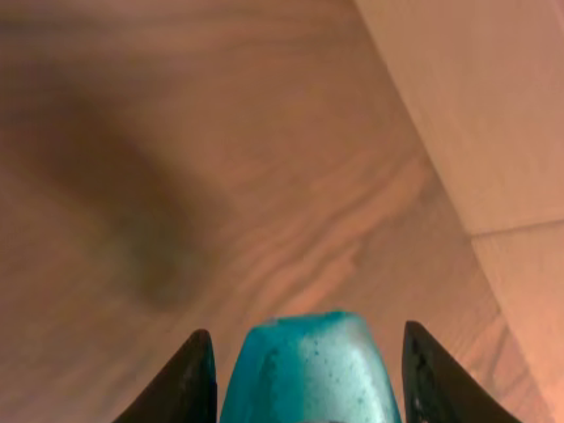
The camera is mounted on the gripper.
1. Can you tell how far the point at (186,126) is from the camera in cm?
about 30.2 cm
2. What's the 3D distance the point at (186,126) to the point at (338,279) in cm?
about 17.2 cm
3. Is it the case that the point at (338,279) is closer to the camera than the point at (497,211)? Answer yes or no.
yes
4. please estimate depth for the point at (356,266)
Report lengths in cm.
about 37.1 cm
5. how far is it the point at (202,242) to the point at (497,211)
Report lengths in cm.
about 32.3 cm
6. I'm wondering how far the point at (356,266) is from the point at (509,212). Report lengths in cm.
about 19.0 cm
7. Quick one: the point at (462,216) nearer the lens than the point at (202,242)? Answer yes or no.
no
